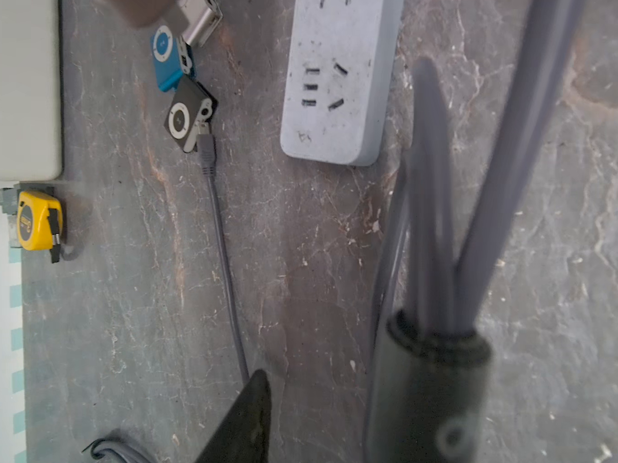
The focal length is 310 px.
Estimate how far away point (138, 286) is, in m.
0.266
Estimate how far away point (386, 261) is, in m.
0.153
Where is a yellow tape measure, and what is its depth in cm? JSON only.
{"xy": [36, 220], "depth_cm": 30.8}
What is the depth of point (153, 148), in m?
0.246
